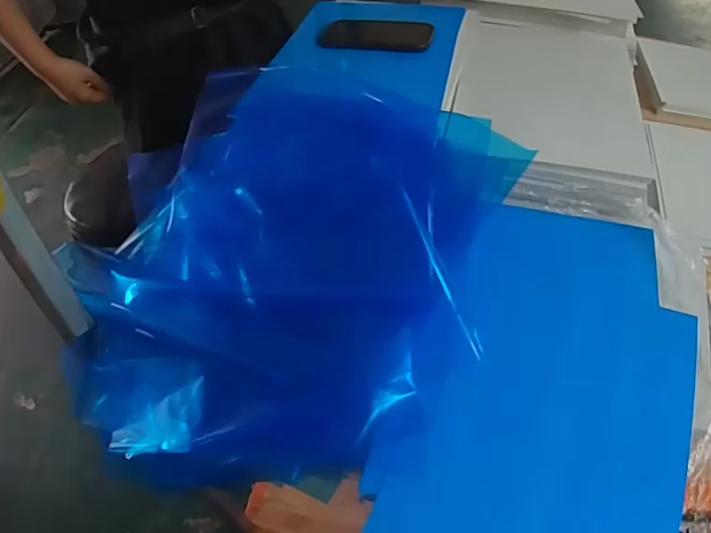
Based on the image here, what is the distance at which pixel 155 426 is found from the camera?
449mm

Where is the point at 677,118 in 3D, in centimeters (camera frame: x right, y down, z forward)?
(53.6, -25.2, 81.7)

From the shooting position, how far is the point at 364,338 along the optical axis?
1.484 ft

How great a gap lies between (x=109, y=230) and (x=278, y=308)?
21.10 inches

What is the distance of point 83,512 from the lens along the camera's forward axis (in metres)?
1.161

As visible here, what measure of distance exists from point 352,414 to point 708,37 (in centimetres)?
301.1

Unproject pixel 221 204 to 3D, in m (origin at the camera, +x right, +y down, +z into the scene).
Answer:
(-0.128, -0.059, 0.531)

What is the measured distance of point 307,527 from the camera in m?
1.015

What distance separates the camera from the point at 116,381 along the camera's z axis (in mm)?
485

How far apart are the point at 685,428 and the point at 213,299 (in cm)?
43.4

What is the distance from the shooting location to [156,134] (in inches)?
28.75

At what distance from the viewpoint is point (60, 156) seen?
2091 millimetres

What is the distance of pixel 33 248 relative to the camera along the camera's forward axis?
0.430m

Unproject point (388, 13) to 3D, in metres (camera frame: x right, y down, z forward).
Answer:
(0.049, -0.398, 0.829)

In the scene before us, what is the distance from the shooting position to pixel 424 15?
2.666 feet

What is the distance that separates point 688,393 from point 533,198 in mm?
267
